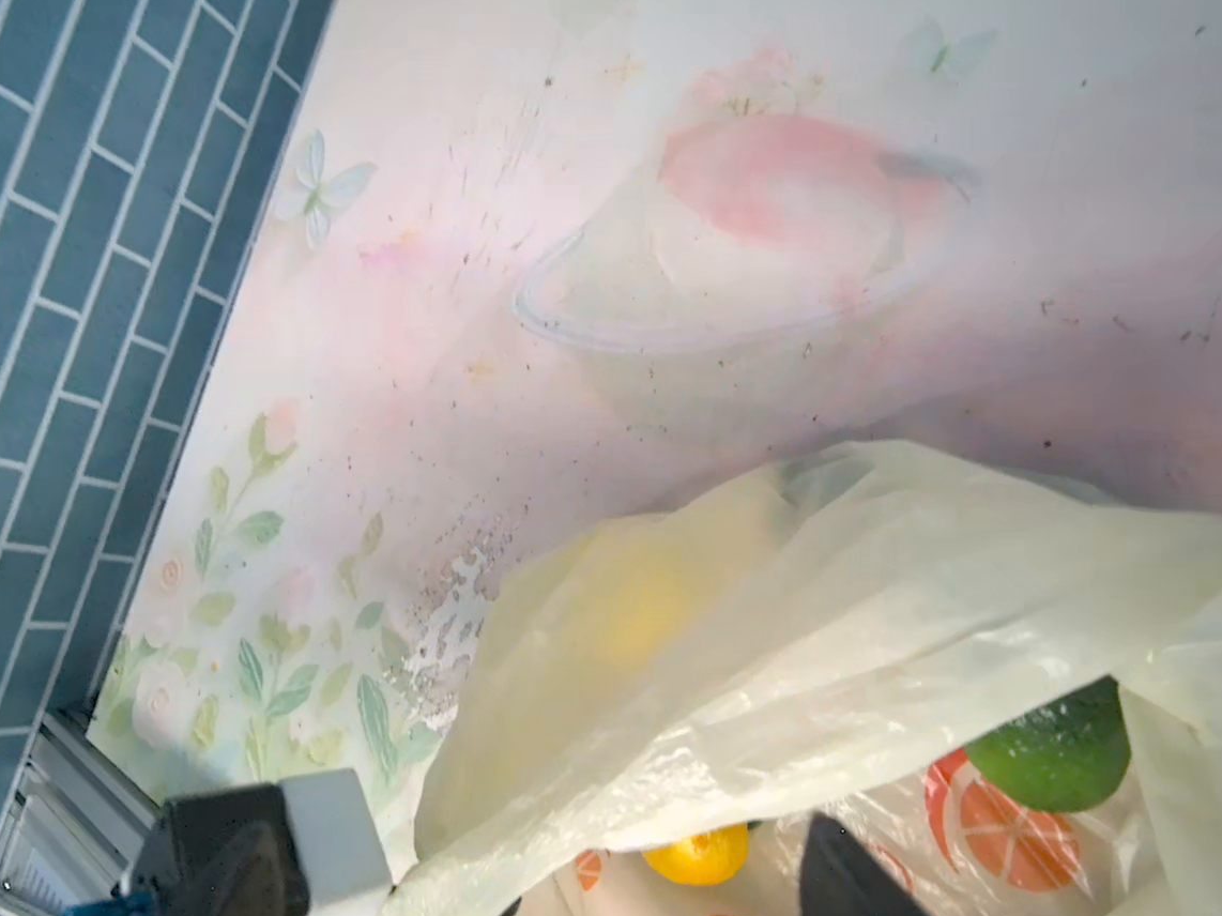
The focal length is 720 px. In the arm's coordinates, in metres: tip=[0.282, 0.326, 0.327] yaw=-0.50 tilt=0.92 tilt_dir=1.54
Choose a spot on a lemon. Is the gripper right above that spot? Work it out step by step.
Lemon: at (706, 859)
Spot straight below the gripper: (720, 784)
Offset right in the picture ~ -0.064 m
Offset up in the picture ~ -0.050 m
Picture right, in the arm's axes = (cos(yaw), sin(yaw)) = (cos(-0.50), sin(-0.50)) = (0.878, -0.479)
Picture up, in the arm's axes = (-sin(yaw), cos(yaw)) = (0.479, 0.878)
Move = offset right * picture right + offset up * picture up = -0.064 * (0.878, -0.479) + (-0.050) * (0.479, 0.878) = (-0.080, -0.013) m
Target = tip + move = (0.282, 0.326) + (-0.080, -0.013) = (0.202, 0.313) m
Distance to move = sqrt((-0.080)**2 + (-0.013)**2) = 0.081 m
Lined up (within 0.02 m)? 0.081 >= 0.02, so no
